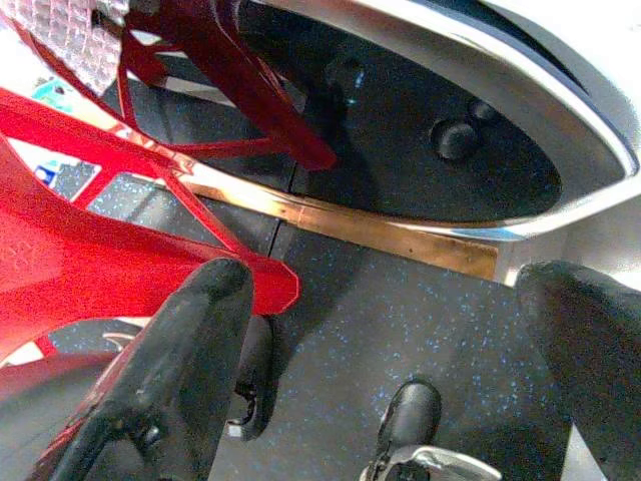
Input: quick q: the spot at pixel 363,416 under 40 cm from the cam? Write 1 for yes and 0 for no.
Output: 0
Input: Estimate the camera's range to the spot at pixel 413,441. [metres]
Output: 0.529 m from the camera.
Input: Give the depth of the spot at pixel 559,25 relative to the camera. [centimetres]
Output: Approximately 16.7 cm.
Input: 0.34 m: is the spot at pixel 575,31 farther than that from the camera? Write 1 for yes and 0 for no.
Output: 0
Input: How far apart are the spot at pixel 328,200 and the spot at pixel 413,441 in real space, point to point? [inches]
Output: The distance is about 13.9 in.
